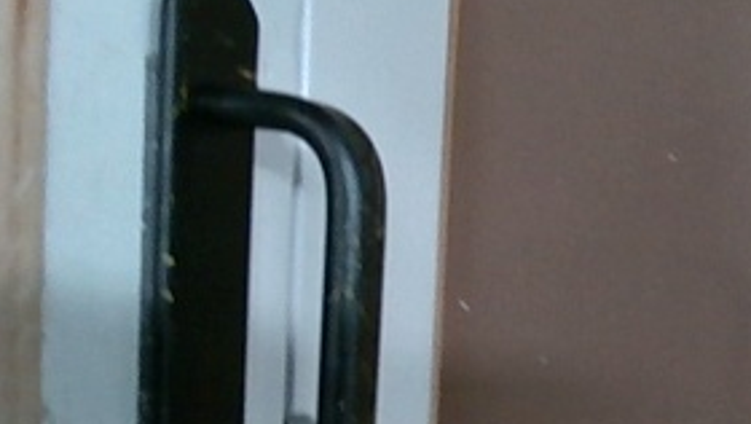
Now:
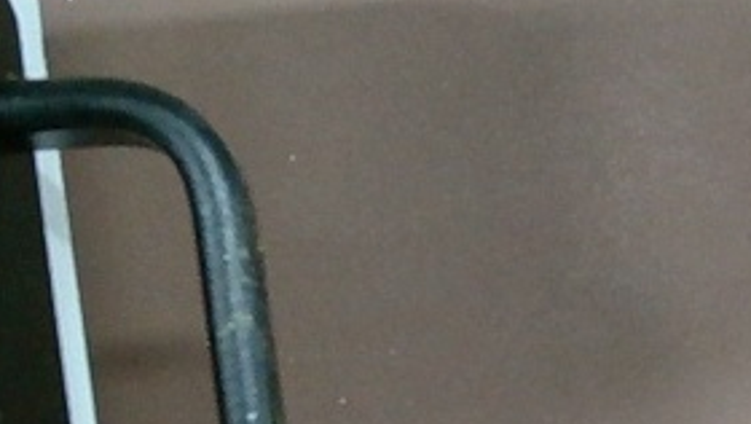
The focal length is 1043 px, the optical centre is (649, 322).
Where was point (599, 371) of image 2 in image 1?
out of view
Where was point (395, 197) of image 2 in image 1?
out of view
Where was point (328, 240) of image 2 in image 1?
out of view
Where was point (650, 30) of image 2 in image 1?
out of view
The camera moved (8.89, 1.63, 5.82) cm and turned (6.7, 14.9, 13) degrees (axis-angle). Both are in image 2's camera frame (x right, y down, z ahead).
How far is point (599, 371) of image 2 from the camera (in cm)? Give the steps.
Same point in image 1: out of view, so can't triangulate
Depth ≈ 29.0 cm
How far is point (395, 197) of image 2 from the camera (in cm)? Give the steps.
Same point in image 1: out of view, so can't triangulate
Depth ≈ 28.4 cm
